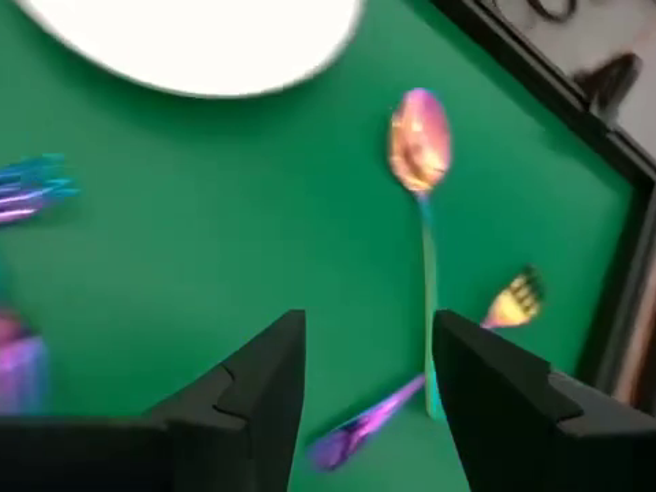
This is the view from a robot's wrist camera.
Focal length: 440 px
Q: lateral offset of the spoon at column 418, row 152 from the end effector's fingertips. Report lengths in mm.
About 46 mm to the right, I think.

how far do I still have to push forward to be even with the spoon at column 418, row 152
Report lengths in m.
Roughly 0.185 m.

